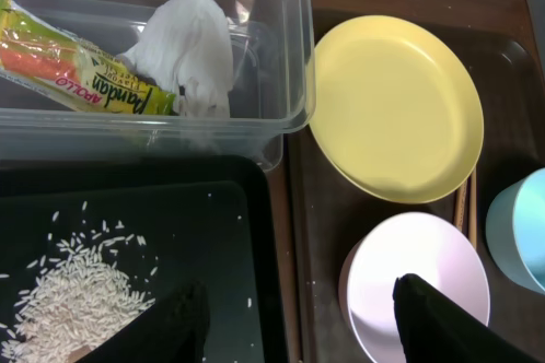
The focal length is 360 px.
The left/right gap between the gripper fingers and the brown serving tray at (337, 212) measures 3.4cm to the right.
For the jaws to reach the food wrapper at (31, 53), they need to travel 18.2cm to the left, 3.8cm up and 17.9cm forward.
Along where the gripper points, the separation between its tips and the brown serving tray is 18.6cm.
